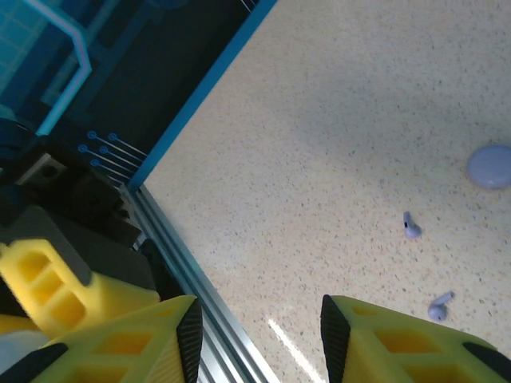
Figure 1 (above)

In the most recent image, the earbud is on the right.
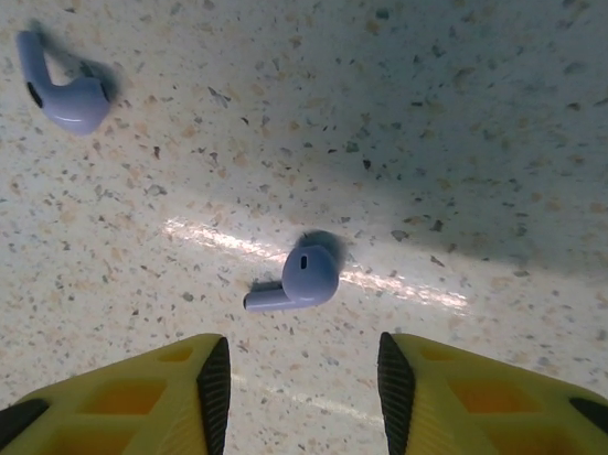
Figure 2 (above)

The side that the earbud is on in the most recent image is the left.
